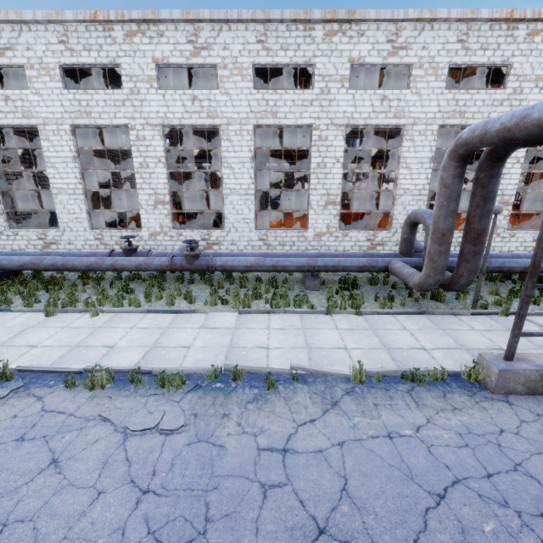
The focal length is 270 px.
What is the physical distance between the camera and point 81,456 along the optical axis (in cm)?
411

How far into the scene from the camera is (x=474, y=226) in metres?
7.48

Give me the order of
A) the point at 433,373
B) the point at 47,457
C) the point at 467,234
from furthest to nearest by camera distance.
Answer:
the point at 467,234 → the point at 433,373 → the point at 47,457

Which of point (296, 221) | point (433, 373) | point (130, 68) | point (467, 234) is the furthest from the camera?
point (296, 221)

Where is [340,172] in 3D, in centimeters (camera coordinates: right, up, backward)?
(352, 503, -1383)

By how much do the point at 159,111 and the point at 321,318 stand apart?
40.8ft

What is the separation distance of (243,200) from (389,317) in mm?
9251

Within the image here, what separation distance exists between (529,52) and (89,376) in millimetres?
20616

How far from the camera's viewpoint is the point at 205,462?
13.2ft

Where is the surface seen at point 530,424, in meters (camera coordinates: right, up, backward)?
(4.48, -2.65, -4.70)

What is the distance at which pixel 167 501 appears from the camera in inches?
139

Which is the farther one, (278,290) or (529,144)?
(278,290)

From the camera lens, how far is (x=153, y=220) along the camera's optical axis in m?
14.6

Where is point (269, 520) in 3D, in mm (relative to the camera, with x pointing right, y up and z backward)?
(-26, -3049, -3324)

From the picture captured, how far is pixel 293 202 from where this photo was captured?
105 ft

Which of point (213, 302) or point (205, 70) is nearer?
point (213, 302)

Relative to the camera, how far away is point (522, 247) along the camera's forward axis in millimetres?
14836

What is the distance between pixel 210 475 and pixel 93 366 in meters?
3.24

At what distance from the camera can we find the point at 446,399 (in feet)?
17.3

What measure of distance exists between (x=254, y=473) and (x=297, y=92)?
14.5 meters

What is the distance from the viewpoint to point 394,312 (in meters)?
8.83

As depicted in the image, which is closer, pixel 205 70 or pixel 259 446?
pixel 259 446

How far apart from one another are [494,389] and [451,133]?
33.7 meters
